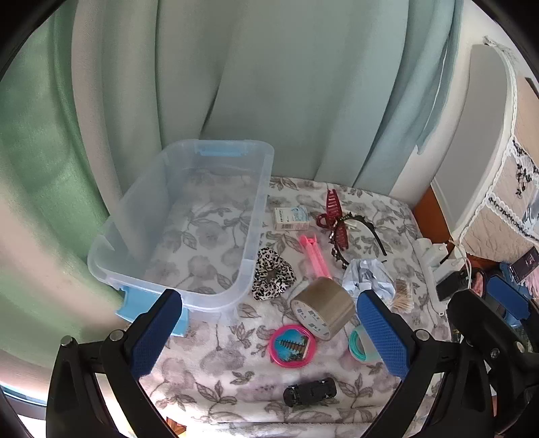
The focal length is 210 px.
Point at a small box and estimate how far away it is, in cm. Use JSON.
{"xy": [290, 219], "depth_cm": 41.6}
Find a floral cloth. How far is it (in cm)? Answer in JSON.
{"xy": [219, 371], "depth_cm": 24.3}
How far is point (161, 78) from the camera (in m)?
0.257
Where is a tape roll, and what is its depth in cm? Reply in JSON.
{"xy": [325, 308], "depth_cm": 24.3}
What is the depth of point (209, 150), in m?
0.338
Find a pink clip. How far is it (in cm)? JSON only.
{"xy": [315, 256], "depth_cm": 36.4}
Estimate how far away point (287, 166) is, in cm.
45.2
